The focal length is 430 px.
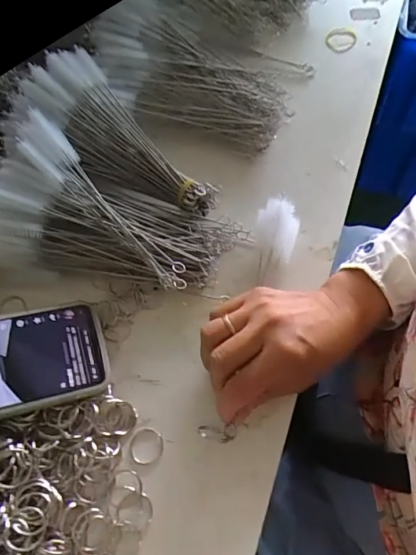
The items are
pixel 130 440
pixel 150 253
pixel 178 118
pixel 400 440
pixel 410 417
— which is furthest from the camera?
pixel 178 118

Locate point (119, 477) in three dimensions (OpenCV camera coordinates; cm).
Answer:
(-6.2, 14.2, 30.8)

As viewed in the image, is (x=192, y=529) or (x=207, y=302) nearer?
(x=192, y=529)

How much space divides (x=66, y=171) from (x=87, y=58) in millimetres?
135

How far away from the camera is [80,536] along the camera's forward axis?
287 millimetres

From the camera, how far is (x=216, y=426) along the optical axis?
1.044 feet

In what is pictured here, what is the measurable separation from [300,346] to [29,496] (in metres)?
0.204

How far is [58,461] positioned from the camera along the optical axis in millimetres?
308

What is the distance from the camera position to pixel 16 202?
0.359 m

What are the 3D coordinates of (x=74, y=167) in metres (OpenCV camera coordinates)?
(-0.116, -0.095, 0.378)

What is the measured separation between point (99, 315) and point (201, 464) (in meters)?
0.145

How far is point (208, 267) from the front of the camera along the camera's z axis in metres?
0.367

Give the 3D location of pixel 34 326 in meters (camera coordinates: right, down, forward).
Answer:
(-0.136, 0.039, 0.341)

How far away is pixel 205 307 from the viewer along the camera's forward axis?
0.369m

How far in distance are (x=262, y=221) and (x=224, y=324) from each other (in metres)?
0.117

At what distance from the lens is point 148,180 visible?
405 mm

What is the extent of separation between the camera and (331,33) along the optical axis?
52.5cm

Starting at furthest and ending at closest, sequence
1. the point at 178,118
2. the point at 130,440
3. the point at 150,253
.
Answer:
the point at 178,118 → the point at 150,253 → the point at 130,440

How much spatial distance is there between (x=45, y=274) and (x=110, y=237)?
0.209 ft

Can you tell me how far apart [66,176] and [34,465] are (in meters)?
0.228

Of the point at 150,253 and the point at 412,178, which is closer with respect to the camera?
the point at 150,253

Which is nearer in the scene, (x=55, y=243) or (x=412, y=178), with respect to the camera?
(x=55, y=243)

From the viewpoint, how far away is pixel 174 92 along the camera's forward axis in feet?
1.485
